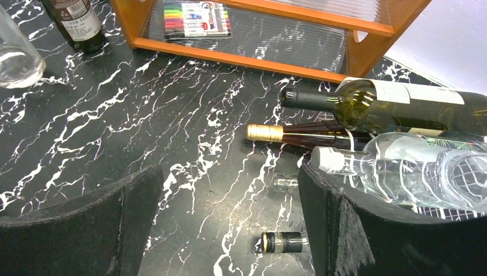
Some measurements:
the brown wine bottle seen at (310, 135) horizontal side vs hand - right
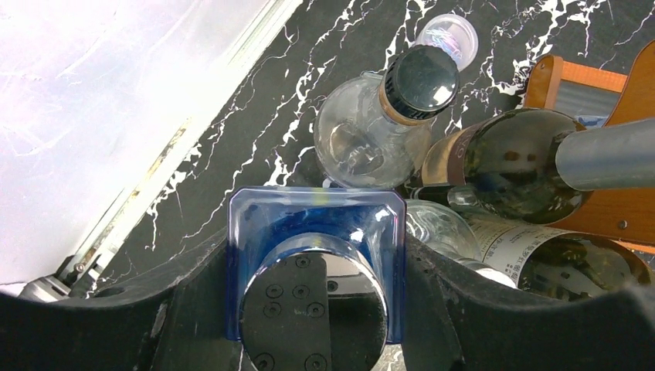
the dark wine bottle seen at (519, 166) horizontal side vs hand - right
